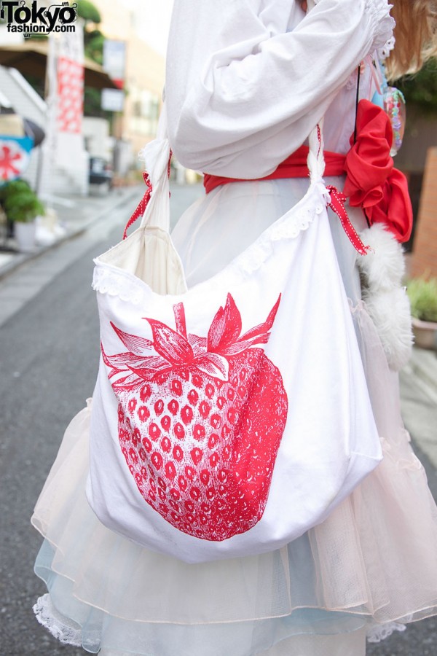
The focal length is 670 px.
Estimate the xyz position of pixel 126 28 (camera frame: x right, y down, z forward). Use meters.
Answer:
(-5.08, -16.53, 36.88)

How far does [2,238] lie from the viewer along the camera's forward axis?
9.34 metres

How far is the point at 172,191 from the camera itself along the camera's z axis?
23.0 m

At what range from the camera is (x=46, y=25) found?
7305mm

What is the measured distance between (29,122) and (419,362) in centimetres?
653

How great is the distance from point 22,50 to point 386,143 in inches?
456

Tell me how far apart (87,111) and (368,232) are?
87.4 ft

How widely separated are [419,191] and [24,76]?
15.9 metres

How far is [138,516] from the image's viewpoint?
117 centimetres

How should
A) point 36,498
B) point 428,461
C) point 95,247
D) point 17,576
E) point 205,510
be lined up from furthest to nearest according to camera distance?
point 95,247, point 428,461, point 36,498, point 17,576, point 205,510

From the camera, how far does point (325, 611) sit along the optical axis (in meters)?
1.29

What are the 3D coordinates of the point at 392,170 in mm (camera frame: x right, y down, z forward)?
(365, -328, 1398)

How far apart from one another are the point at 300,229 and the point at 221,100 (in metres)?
0.25

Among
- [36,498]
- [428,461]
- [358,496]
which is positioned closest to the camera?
[358,496]

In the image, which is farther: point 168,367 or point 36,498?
point 36,498

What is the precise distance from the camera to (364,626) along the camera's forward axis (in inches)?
53.1

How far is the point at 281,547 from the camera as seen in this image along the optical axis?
1243mm

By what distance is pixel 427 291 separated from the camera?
5.46m

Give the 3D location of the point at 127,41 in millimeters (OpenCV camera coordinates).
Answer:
(-4649, -14692, 34281)

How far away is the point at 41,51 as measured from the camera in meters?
11.3

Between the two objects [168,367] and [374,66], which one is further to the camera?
[374,66]

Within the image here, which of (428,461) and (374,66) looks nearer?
(374,66)

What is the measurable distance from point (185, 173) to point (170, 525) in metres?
37.1
